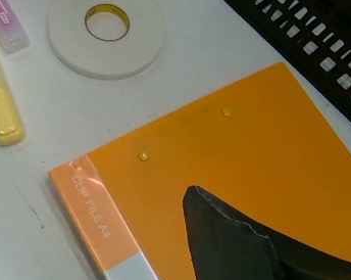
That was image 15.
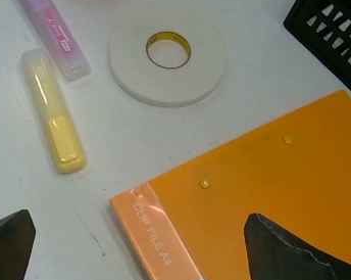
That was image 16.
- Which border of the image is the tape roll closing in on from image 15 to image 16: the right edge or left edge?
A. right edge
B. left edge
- A.
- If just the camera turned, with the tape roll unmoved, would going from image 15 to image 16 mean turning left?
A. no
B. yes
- B.
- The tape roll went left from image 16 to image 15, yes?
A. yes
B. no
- A.
